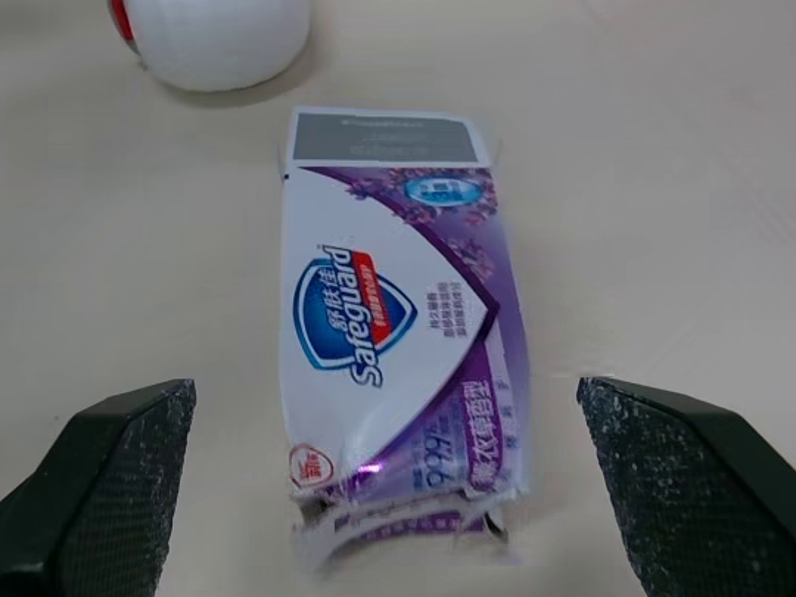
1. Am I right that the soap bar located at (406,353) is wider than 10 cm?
no
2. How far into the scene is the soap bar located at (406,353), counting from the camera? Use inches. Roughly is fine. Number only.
5
